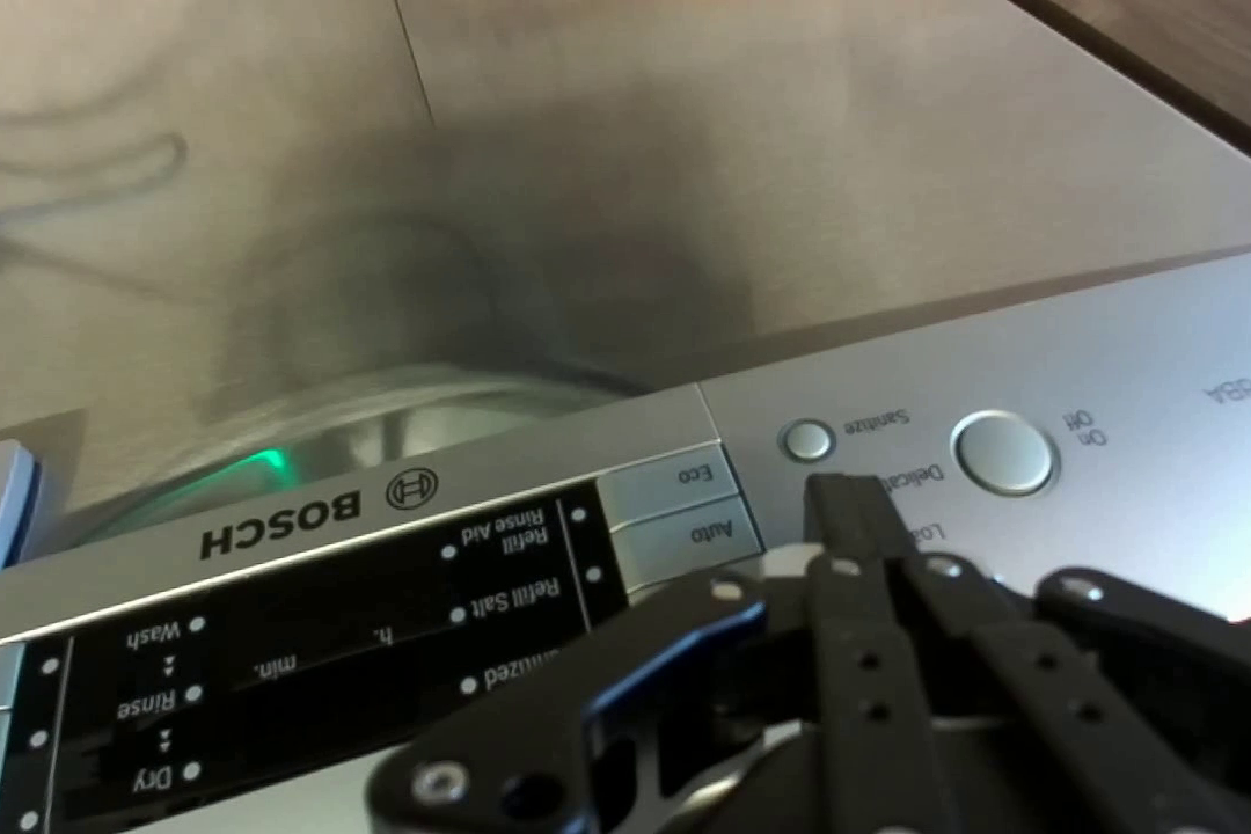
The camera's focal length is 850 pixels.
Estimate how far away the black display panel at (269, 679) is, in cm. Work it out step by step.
Physical size ≈ 11.0 cm
Edge pixels: (59, 741), (620, 578)
Apparent size = sqrt((620 - 59)^2 + (741 - 578)^2) = 584 px
Distance = focal length * physical size / apparent size = 850 * 11.0 / 584 = 16.0 cm
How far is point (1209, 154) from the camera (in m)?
0.276
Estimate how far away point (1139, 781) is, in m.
0.076
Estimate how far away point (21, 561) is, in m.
0.207
